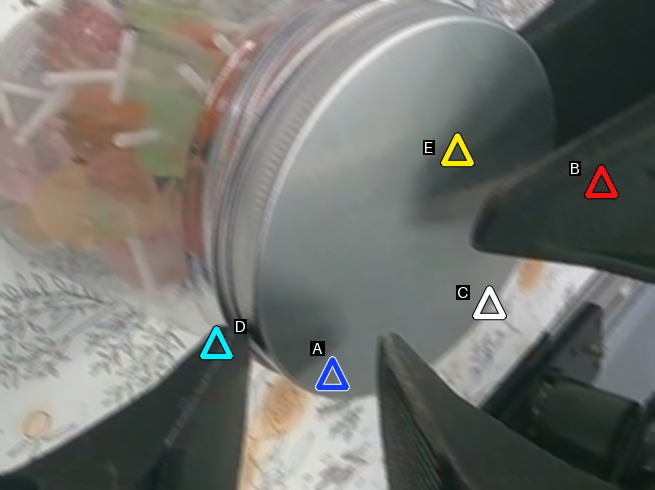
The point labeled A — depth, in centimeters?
Approximately 16.0 centimeters
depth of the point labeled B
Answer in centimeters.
Approximately 14.8 centimeters
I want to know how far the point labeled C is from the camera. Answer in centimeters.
Approximately 18.7 centimeters
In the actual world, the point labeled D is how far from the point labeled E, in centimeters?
Approximately 6.3 centimeters
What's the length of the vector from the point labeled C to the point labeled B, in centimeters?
Approximately 4.9 centimeters
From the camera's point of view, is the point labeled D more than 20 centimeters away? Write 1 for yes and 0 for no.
0
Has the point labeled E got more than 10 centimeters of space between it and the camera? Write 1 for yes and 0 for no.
1
